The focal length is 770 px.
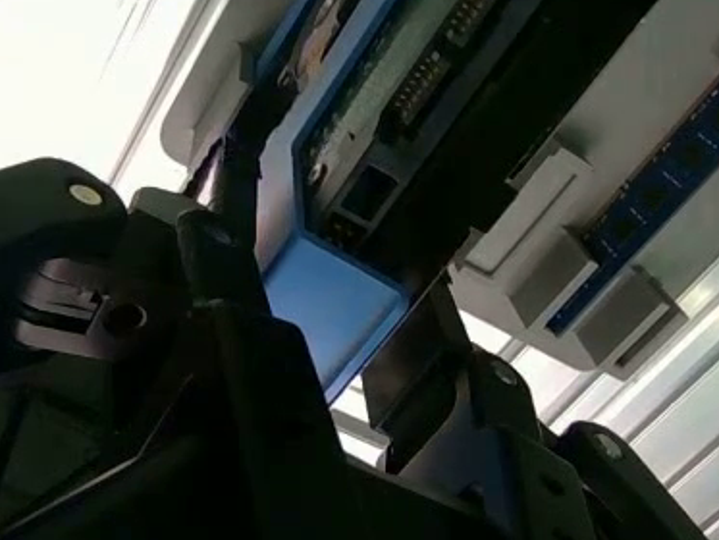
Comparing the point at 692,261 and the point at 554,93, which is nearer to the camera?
the point at 554,93

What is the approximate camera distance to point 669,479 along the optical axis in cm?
39.0

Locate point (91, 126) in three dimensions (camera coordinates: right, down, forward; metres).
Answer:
(-0.095, -0.051, 0.262)

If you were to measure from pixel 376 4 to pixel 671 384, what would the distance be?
0.27 meters

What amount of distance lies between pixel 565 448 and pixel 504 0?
6.7 centimetres

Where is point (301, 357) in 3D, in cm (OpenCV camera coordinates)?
(-0.7, 1.1, 9.5)

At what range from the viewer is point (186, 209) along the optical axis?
12.7 centimetres

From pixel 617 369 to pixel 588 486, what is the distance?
204 millimetres

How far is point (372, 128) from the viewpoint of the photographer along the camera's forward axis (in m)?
0.11

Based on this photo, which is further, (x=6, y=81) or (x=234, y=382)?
(x=6, y=81)

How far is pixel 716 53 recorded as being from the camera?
27.2 cm

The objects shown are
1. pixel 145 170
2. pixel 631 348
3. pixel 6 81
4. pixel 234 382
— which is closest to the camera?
pixel 234 382

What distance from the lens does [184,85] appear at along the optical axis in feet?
0.84

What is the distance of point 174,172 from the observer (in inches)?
10.83

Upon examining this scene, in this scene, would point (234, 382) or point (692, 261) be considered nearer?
point (234, 382)

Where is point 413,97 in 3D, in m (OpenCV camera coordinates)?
(0.008, -0.025, 0.112)

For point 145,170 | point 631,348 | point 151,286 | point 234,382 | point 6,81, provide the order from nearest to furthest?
point 234,382
point 151,286
point 6,81
point 145,170
point 631,348

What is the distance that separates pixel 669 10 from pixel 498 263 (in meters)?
0.10

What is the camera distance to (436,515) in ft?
0.30

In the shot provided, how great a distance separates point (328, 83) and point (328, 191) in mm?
32

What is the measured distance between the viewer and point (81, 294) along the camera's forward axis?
0.10 m

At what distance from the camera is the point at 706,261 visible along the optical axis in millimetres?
319
